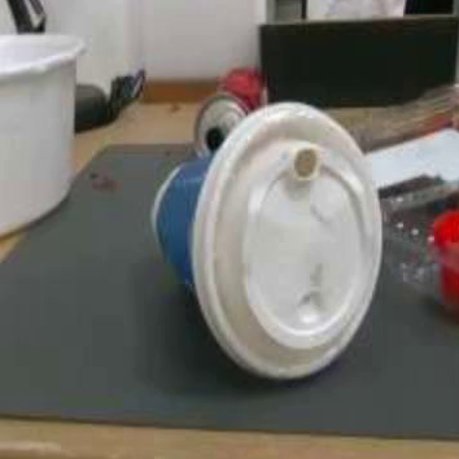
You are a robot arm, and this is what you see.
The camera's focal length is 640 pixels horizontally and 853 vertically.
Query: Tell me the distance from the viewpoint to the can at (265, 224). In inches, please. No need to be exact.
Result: 10 in
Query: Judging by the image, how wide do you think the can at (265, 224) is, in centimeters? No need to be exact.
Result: 9 cm
